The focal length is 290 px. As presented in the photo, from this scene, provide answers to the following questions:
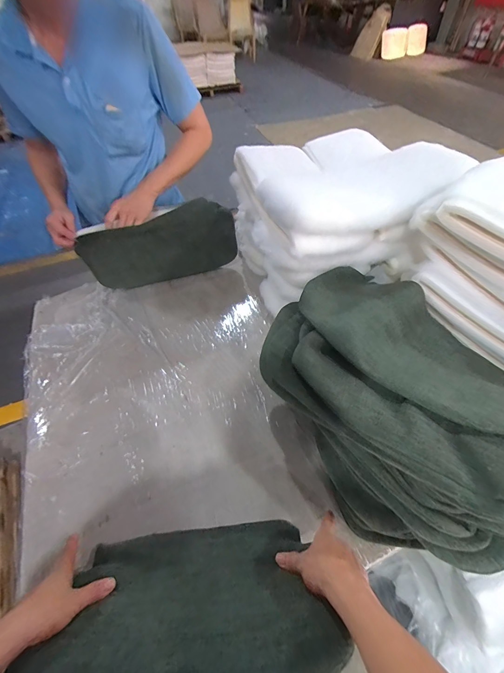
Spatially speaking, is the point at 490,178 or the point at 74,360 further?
the point at 74,360

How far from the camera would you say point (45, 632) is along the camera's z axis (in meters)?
0.379

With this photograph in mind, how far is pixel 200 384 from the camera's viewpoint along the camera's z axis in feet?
2.528

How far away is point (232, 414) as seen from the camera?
70.6 cm

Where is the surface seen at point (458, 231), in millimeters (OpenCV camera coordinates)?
(361, -184, 511)

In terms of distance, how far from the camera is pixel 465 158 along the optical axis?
65.7 cm

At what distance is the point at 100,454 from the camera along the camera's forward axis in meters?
0.653

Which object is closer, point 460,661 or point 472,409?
point 472,409

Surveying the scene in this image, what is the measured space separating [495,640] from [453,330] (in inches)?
33.11

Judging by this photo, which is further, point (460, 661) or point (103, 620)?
point (460, 661)

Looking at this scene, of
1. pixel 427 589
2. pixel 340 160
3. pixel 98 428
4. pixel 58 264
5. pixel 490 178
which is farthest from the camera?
pixel 58 264

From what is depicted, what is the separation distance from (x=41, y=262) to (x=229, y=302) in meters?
1.899

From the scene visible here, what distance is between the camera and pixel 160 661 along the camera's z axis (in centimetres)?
35.6

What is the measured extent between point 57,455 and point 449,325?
894 millimetres

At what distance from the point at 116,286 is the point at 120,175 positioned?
33.1 cm

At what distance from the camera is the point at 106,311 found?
885mm

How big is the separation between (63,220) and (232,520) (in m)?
0.849

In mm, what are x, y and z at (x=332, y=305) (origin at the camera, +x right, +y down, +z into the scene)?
(165, -64, 602)

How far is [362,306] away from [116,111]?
72.0 cm

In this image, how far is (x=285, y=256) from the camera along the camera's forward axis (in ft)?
2.122

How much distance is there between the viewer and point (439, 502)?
0.451 metres

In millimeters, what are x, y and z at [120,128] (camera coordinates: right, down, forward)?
(-313, -494, 697)

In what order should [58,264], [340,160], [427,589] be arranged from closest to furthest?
[340,160]
[427,589]
[58,264]
